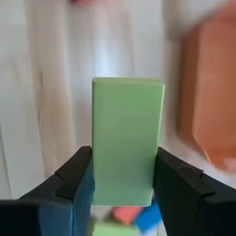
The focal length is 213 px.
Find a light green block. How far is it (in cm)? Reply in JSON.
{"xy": [124, 139], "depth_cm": 9.3}
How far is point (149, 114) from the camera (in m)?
0.089
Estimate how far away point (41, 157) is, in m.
0.272
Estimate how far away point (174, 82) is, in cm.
30.6
